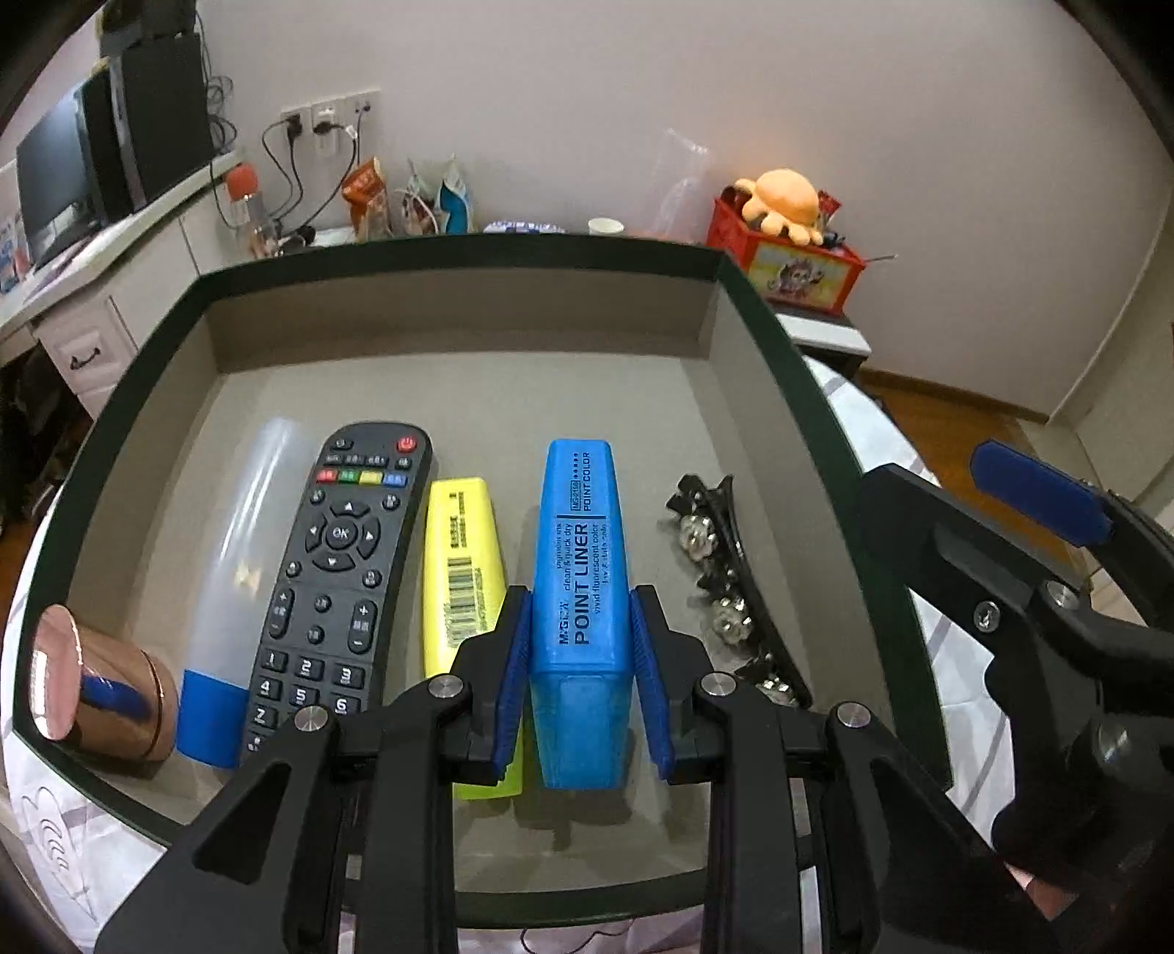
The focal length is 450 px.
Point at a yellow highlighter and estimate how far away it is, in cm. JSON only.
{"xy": [463, 566], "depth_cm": 13.2}
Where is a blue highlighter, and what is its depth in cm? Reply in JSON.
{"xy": [580, 580], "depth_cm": 11.1}
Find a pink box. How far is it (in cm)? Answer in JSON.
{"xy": [456, 294], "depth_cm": 19.7}
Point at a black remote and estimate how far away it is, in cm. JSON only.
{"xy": [334, 566], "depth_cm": 12.5}
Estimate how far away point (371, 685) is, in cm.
10.7
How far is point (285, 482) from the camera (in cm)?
13.8
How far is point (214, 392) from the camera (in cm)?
18.2
